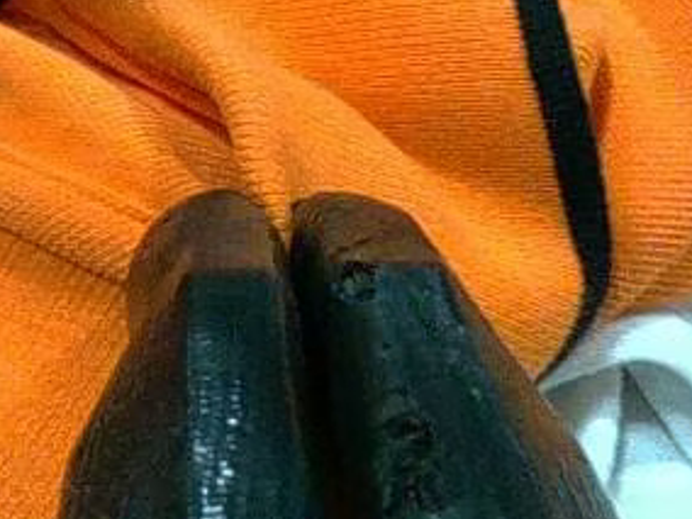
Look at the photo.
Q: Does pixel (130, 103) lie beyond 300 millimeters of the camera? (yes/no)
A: No.
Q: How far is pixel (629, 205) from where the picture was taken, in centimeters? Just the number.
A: 13
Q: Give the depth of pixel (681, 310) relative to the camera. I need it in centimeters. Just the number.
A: 15
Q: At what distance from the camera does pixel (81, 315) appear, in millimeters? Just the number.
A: 111
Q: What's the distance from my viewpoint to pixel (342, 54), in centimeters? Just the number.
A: 12
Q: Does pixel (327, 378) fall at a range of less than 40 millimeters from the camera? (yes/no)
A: No.
